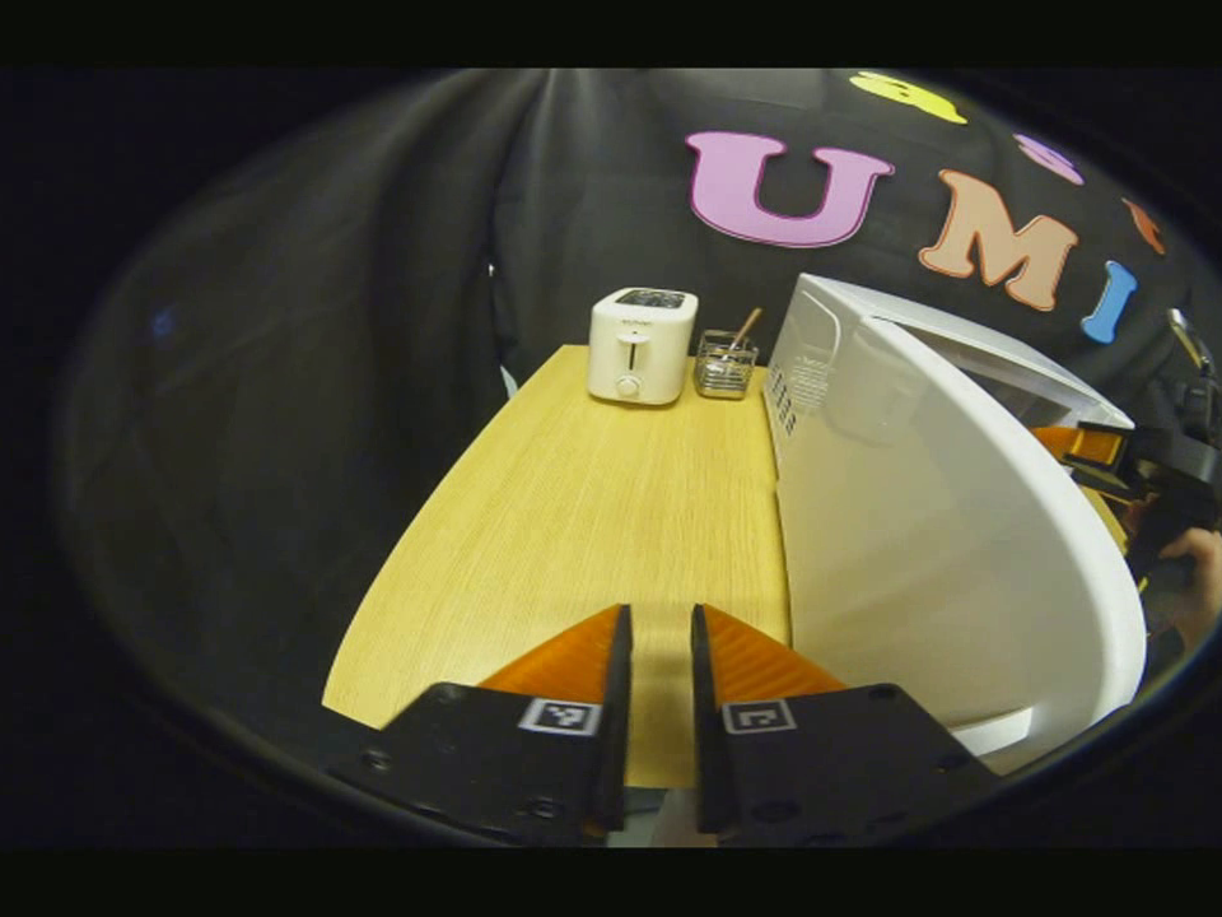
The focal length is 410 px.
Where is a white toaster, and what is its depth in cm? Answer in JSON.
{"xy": [644, 316], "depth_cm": 44.6}
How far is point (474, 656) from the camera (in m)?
0.233
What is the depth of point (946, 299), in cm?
52.4
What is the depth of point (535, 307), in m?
0.646
